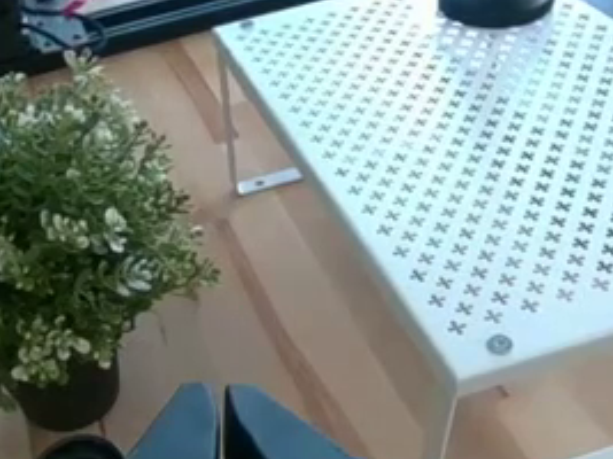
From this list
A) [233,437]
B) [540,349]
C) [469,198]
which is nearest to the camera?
[233,437]

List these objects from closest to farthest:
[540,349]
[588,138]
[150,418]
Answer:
[540,349] < [588,138] < [150,418]

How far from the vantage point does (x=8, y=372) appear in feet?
1.013

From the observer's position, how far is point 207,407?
9.5 centimetres

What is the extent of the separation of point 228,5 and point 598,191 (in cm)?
54.4

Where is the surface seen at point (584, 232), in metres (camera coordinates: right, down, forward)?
(0.118, 0.003, 0.353)

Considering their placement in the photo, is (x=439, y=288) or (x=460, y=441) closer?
(x=439, y=288)

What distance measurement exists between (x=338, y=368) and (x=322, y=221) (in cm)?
14.0

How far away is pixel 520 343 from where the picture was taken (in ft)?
1.013

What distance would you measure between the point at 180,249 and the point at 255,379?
5.88 inches

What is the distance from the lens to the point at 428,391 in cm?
46.0

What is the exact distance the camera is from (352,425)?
44.1 centimetres

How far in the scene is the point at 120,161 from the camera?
1.084 feet

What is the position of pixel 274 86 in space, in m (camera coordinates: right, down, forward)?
(-0.021, -0.085, 0.461)

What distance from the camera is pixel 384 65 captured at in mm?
470

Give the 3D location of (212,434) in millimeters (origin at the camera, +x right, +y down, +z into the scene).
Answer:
(-11, 24, 86)

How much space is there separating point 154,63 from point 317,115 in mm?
394

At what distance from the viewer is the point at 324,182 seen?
0.389 m

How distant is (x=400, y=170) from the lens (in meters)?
0.392

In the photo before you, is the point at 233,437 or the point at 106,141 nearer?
the point at 233,437

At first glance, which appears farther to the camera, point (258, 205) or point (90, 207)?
point (258, 205)

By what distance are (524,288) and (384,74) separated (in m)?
0.182

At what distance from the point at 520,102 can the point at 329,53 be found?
0.118 meters
